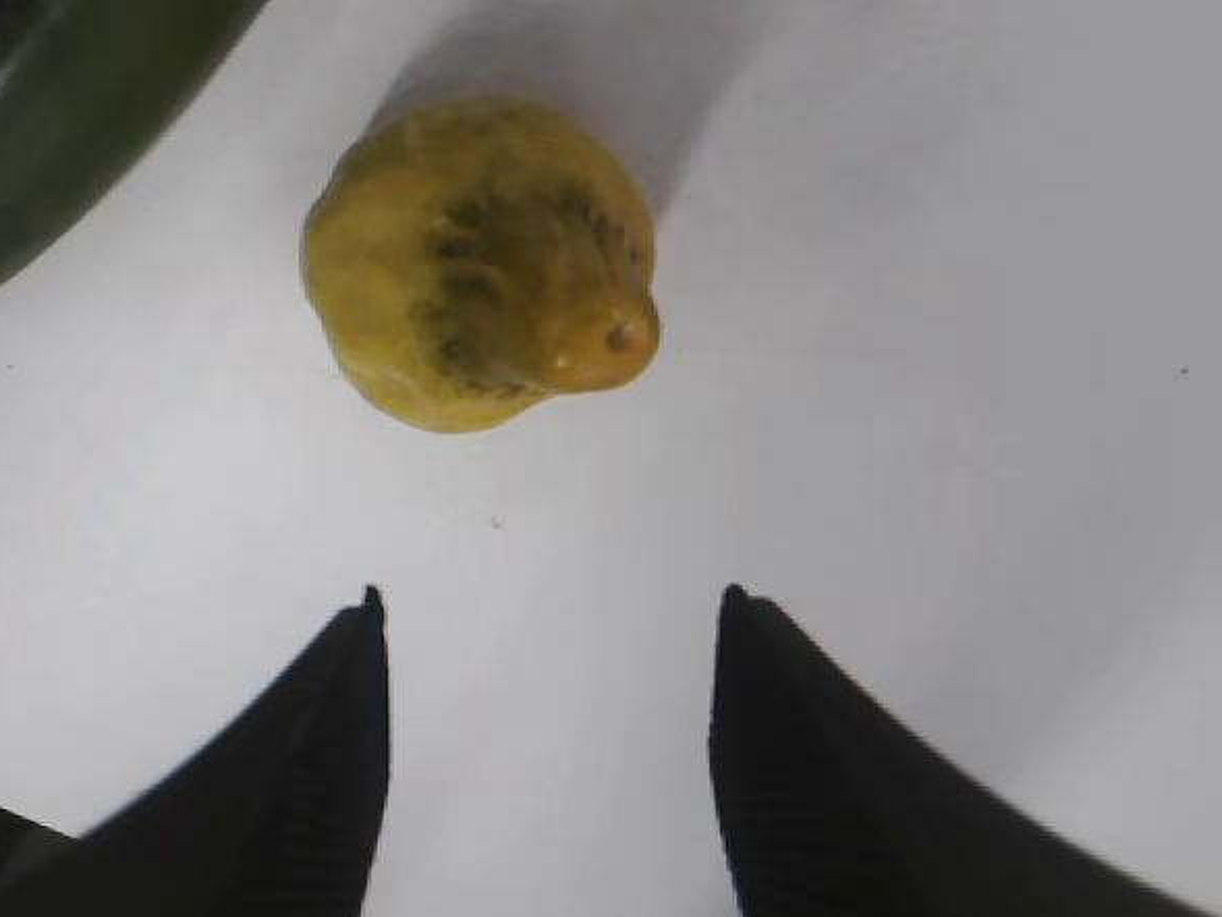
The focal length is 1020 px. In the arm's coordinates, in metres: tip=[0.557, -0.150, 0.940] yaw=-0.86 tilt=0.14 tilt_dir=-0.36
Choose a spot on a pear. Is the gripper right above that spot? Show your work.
Pear: pixel (484, 260)
Where the gripper would land: (489, 423)
Offset right in the image: about 0.000 m
Offset up in the image: about 0.035 m
Image right, in the arm's axes = (cos(yaw), sin(yaw)) = (cos(-0.86), sin(-0.86)) = (0.652, -0.758)
Image up, in the arm's axes = (-sin(yaw), cos(yaw)) = (0.758, 0.652)
Move = offset right * image right + offset up * image up = 0.000 * (0.652, -0.758) + 0.035 * (0.758, 0.652) = (0.027, 0.023) m
New position = tip + move = (0.557, -0.150) + (0.027, 0.023) = (0.584, -0.127) m
Length of the move = sqrt(0.027^2 + 0.023^2) = 0.035 m
Lined up (within 0.02 m)? 0.035 >= 0.02, so no
